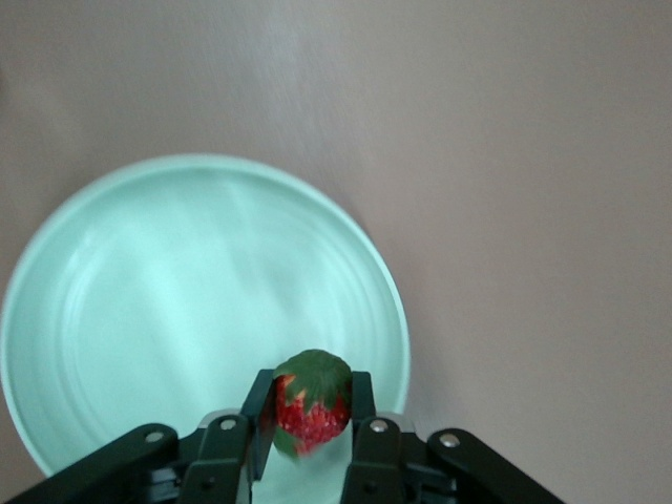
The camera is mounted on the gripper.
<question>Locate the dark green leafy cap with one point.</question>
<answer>(318, 373)</answer>
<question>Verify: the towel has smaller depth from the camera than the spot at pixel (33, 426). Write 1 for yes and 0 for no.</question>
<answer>towel not visible</answer>
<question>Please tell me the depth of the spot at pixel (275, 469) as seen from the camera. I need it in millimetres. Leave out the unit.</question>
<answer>226</answer>
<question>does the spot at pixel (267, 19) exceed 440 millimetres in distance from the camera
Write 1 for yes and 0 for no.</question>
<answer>0</answer>
